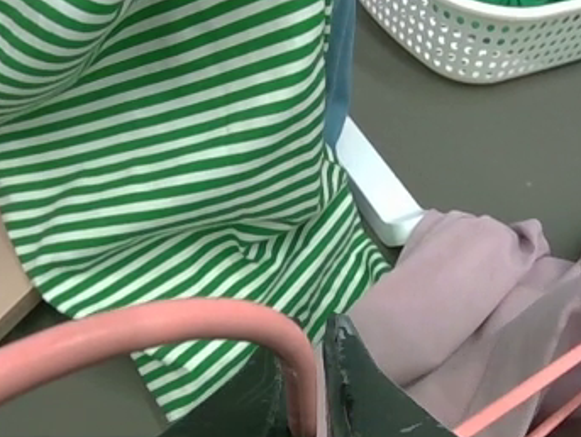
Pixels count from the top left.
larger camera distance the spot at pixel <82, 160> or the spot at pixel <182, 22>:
spot at pixel <82, 160>
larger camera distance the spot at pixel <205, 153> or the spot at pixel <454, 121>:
spot at pixel <454, 121>
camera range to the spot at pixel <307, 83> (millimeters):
301
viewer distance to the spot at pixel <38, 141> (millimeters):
346
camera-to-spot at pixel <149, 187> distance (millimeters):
324
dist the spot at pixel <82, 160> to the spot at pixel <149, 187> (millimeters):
45
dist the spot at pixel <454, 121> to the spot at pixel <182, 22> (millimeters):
298
